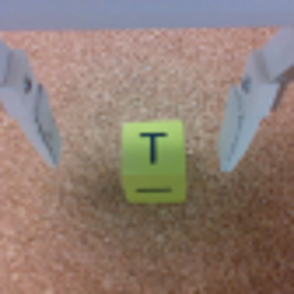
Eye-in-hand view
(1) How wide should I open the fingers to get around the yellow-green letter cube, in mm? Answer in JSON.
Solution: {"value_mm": 31}
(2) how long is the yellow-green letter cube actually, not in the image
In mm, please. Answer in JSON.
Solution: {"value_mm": 45}
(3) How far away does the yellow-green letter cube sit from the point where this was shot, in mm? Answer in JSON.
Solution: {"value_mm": 198}
